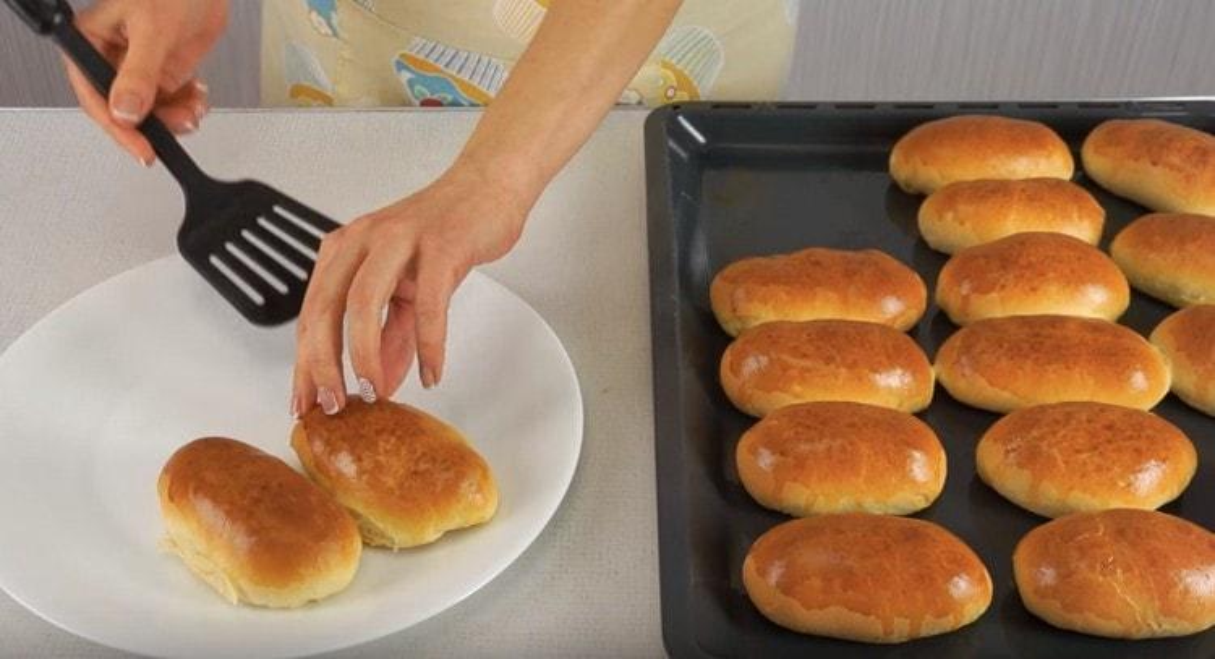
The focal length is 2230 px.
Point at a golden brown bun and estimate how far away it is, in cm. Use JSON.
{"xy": [865, 578], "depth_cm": 102.0}
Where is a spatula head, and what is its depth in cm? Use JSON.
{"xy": [253, 246], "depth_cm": 120.1}
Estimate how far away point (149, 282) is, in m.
1.214
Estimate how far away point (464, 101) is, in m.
1.469
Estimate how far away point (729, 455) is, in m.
1.130
